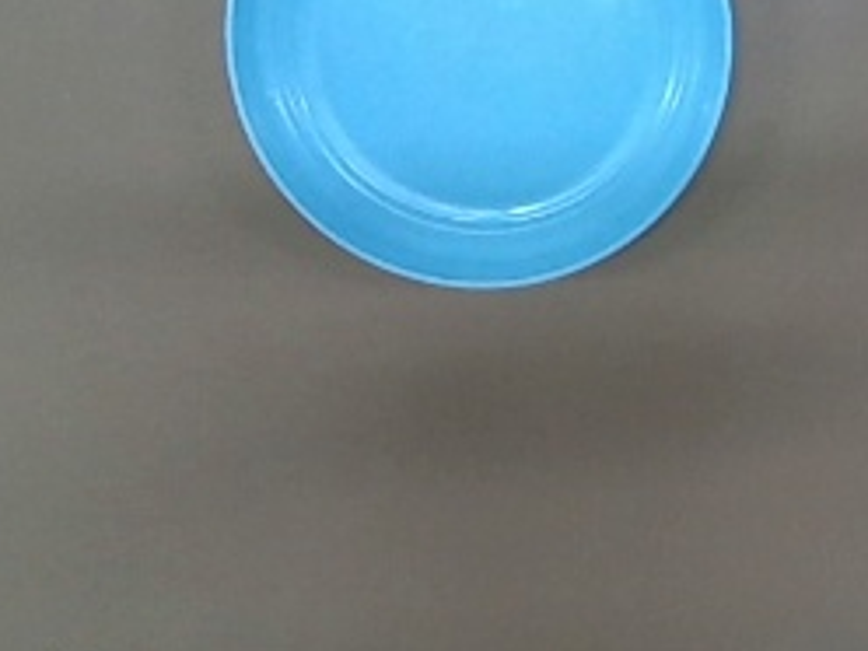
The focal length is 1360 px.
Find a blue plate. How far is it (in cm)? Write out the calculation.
Location: (481, 22)
Edges: (225, 36), (729, 36)
Size in the image = 729 − 225 = 504 px
Physical size ≈ 19.7 cm
Depth = focal length × physical size / size in the image = 1360 × 19.7 / 504 = 53.2 cm
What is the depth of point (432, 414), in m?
0.587
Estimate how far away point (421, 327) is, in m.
0.580
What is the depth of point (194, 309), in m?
0.576
